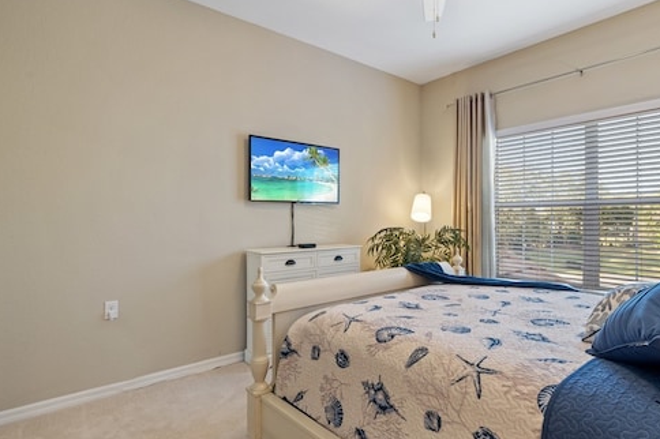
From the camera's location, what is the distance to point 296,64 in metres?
3.36

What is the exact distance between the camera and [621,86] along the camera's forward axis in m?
2.75

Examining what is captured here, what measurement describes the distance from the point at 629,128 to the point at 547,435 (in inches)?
117

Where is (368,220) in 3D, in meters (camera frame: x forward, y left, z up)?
(3.89, -0.42, -0.01)

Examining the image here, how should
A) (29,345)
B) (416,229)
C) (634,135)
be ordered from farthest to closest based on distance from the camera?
1. (416,229)
2. (634,135)
3. (29,345)

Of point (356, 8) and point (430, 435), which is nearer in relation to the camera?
point (430, 435)

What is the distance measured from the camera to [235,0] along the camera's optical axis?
2805 millimetres

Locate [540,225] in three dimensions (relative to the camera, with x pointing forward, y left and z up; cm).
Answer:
(334, -196, -6)

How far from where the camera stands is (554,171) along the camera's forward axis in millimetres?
3267

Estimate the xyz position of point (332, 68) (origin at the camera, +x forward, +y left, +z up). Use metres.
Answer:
(3.60, -0.04, 1.43)

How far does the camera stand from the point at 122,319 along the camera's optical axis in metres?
2.60

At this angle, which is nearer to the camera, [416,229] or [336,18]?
[336,18]

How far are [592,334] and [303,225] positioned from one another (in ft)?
8.28

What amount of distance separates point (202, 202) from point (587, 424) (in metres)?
2.66

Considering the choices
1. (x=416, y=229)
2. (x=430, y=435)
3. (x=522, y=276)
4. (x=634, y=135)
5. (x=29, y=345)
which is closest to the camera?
(x=430, y=435)

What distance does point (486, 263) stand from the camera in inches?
140

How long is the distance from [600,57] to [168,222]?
11.7 ft

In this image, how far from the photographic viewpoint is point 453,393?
3.31 ft

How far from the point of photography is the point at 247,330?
3048 mm

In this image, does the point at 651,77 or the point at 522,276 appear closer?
the point at 651,77

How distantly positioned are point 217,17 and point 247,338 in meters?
2.48

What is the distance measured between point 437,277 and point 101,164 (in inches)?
87.0

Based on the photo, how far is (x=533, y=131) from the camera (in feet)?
11.1
